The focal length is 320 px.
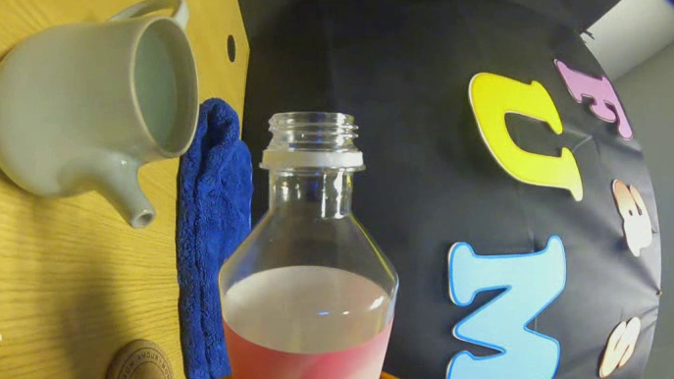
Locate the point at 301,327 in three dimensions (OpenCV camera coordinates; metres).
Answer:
(-0.008, 0.037, 0.068)

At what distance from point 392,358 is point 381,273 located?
1.407 feet

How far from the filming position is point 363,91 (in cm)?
58.5

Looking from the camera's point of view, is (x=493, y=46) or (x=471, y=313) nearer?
(x=471, y=313)

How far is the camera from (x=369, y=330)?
0.246ft

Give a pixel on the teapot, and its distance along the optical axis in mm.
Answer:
(84,114), 56 mm

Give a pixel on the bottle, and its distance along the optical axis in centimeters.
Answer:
[310,300], 7.1 centimeters

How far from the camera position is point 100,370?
0.294ft

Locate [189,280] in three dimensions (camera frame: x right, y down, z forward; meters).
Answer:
(-0.111, 0.075, 0.209)

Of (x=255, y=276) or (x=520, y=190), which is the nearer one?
(x=255, y=276)

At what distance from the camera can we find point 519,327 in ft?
1.455

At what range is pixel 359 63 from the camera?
596 millimetres

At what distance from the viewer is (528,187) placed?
0.540 meters

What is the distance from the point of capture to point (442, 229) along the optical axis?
0.493 m

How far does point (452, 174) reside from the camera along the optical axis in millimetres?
531

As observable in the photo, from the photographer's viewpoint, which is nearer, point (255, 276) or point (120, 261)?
point (255, 276)

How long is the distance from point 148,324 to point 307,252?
14.5 cm

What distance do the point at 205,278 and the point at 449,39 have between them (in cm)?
72.1

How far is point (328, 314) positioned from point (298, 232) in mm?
26
